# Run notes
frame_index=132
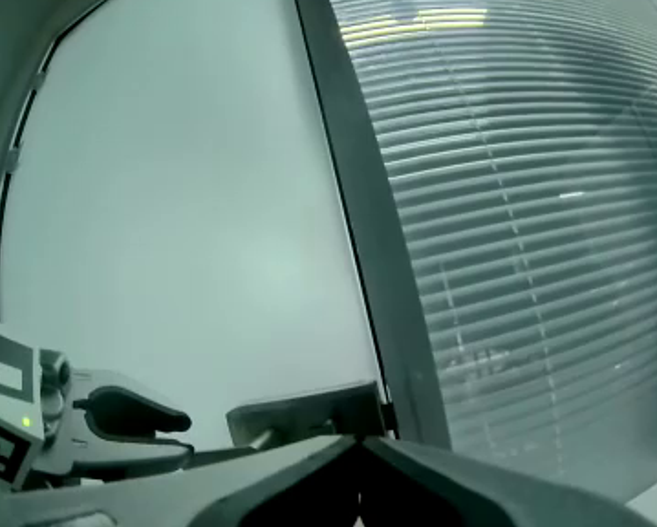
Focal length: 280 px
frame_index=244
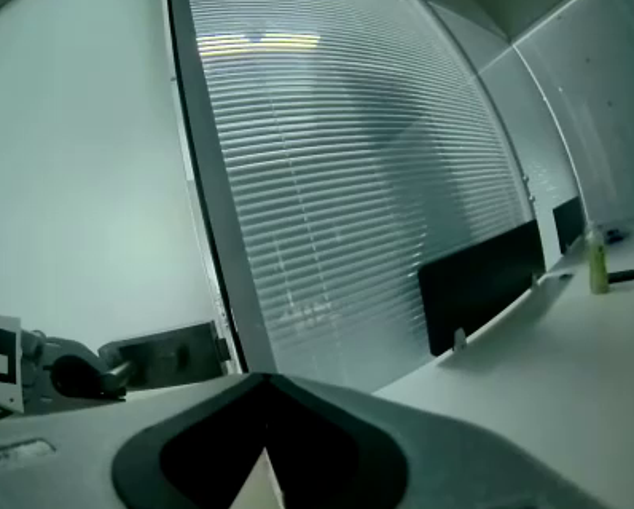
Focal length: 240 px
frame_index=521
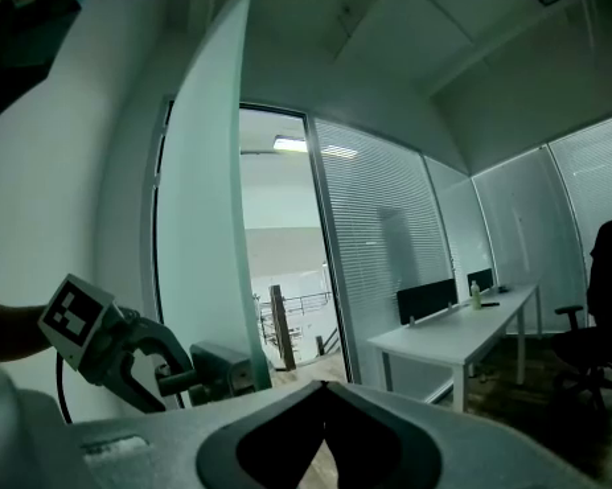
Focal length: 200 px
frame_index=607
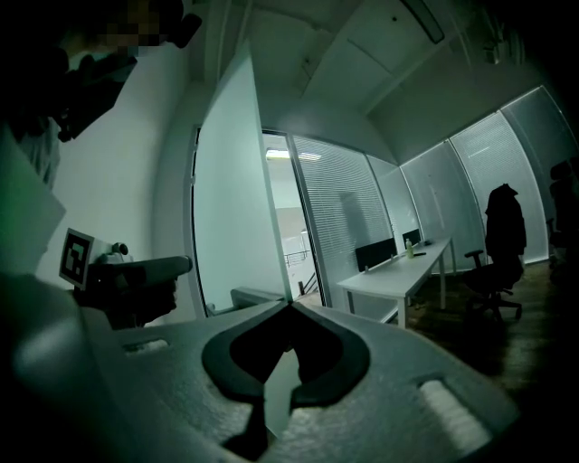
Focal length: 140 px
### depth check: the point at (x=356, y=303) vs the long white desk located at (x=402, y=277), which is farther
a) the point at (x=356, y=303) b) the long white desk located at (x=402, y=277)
a

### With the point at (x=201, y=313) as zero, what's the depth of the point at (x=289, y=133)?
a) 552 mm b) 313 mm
a

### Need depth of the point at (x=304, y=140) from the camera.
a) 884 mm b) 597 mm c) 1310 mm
c

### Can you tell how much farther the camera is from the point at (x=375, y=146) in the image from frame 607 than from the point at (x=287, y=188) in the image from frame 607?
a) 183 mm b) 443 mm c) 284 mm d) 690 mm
d

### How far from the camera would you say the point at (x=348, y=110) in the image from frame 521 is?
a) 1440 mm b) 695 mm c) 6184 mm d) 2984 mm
a

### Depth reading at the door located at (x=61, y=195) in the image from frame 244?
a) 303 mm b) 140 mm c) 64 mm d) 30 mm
a

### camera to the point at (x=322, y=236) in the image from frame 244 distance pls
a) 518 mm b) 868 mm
a

